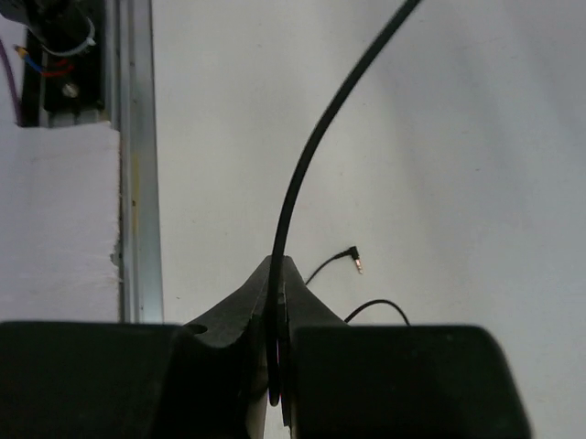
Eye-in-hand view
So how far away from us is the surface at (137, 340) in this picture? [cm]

3.3 centimeters.

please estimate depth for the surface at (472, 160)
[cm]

39.5 centimeters.

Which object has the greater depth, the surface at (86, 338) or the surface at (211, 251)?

The surface at (211, 251).

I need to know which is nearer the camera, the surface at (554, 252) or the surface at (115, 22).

The surface at (554, 252).

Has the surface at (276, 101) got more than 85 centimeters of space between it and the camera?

No.

